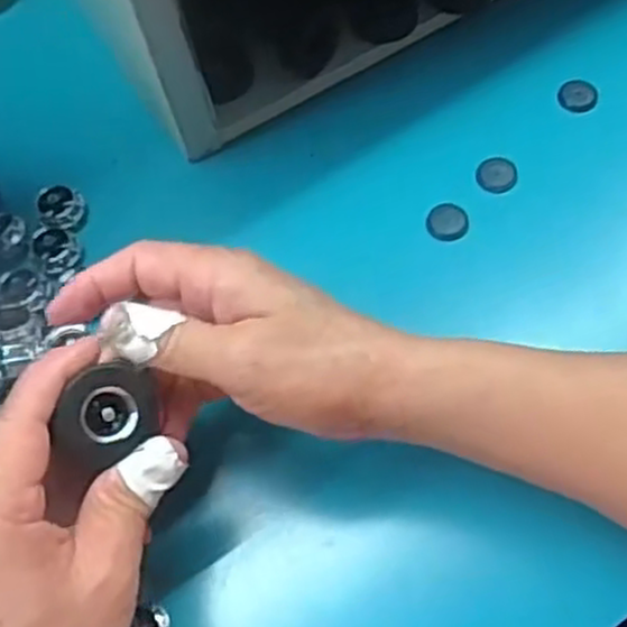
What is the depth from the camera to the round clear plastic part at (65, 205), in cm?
44.0
